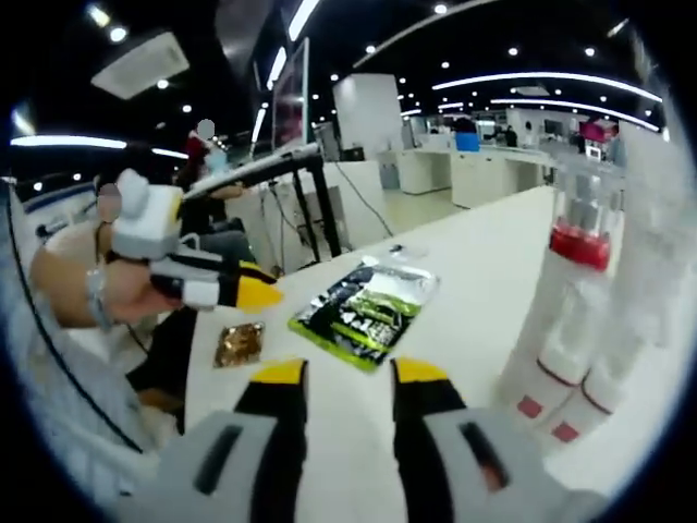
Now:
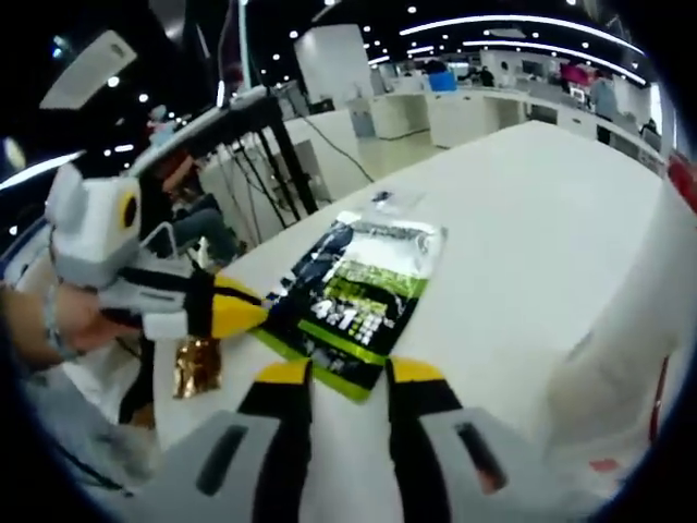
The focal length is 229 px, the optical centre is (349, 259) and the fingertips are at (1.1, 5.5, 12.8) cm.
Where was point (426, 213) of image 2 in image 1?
[429, 263]
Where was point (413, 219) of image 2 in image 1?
[417, 267]
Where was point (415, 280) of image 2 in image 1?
[413, 305]
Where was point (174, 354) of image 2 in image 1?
[220, 331]
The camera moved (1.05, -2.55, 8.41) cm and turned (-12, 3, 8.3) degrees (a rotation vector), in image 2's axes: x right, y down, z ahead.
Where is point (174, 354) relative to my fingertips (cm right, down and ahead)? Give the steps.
Match in image 1: (220, 331)
Lens distortion: too large to triangulate
Estimated depth: about 16.9 cm
Right of the camera: about -18.0 cm
Down from the camera: about 9.8 cm
From the fingertips = (right, down, depth) - fingertips = (-18.0, 9.8, 16.9) - (1.1, 5.5, 12.8) = (-19.1, 4.3, 4.1) cm
Between the fingers? no
